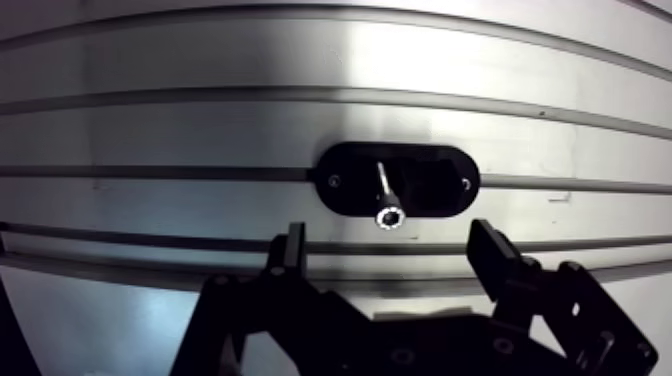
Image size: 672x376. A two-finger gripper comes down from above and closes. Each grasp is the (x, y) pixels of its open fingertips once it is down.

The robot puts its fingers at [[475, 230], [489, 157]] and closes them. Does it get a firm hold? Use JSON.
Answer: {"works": false, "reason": "slips"}

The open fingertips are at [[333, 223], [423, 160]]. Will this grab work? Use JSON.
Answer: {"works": true}

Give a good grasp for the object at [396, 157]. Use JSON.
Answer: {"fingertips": [[420, 233], [455, 123]]}

